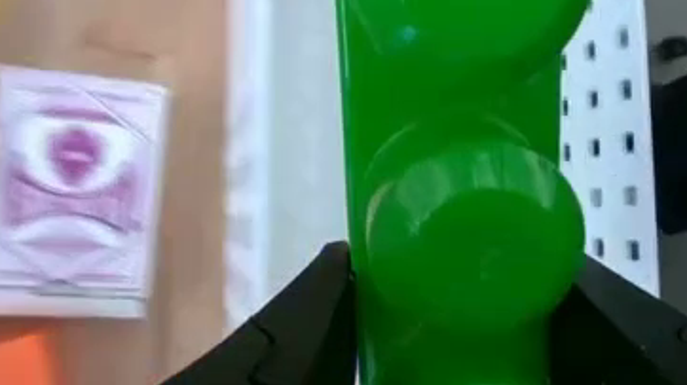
- Tell me if the green block at (467, 173) is nearer to the camera than 3 cm. Return a boolean.
= False
- How distant is the green block at (467, 173) from the purple playing card at (63, 192) in centimeters? No need to be exact.
= 22
- Pixel (676, 6) vs pixel (636, 152): how much deeper into the scene is the first in centimeters? No need to be exact.
= 97
- Could you check if the purple playing card at (63, 192) is closer to the camera than 47 cm? Return a boolean.
= True
